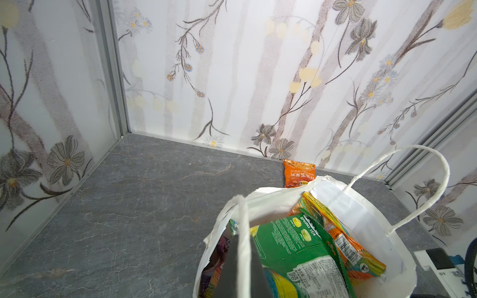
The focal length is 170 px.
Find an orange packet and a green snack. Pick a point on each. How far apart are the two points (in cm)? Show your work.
Orange packet: pixel (298, 171), depth ~ 62.0 cm
Green snack: pixel (305, 271), depth ~ 20.0 cm
Gap across the image ~ 14.3 cm
Depth gap = 62.0 - 20.0 = 42.0 cm
Straight-line distance = sqrt(gap across the image**2 + depth gap**2) = sqrt(14.3**2 + 42.0**2) = 44.4 cm
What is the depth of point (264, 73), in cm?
53.4
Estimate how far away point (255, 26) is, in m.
0.46
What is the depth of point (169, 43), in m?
0.47
